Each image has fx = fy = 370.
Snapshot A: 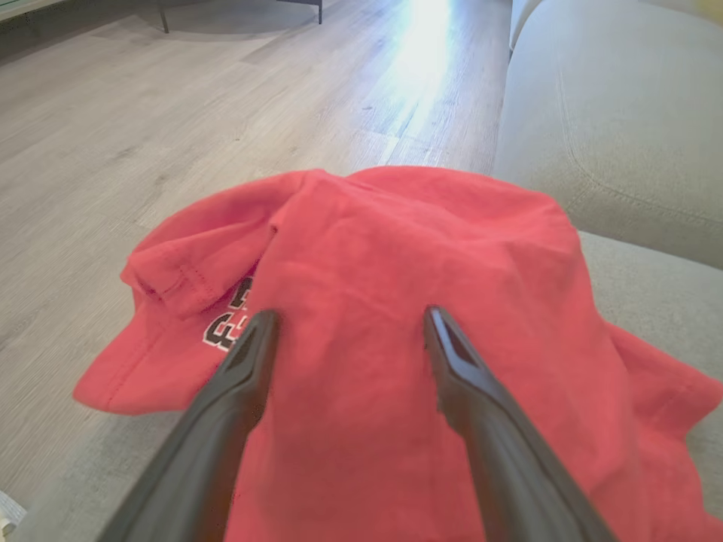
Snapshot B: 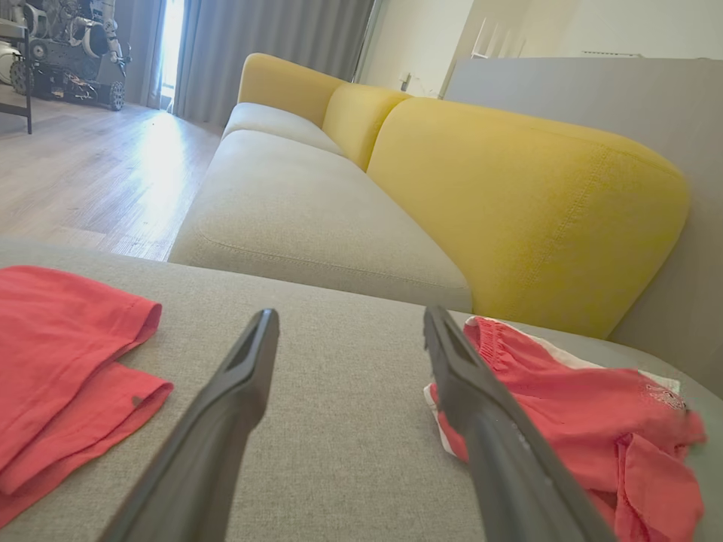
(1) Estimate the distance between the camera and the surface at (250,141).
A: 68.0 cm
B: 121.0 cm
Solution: B
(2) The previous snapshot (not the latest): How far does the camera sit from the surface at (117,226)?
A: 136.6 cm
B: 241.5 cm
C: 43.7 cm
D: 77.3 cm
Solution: D
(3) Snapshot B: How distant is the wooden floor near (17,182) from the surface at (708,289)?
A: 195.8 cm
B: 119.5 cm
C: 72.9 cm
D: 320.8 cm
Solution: A
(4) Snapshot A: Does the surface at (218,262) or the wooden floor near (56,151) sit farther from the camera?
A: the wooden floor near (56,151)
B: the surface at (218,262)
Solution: A
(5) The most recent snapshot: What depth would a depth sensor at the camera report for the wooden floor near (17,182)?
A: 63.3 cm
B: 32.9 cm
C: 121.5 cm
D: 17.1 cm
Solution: C
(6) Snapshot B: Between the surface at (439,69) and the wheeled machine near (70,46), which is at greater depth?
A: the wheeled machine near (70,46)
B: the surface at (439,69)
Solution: A
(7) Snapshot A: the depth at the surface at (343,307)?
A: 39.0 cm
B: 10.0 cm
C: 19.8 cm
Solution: B
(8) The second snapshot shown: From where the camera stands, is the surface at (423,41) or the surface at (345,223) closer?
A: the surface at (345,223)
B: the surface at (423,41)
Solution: A
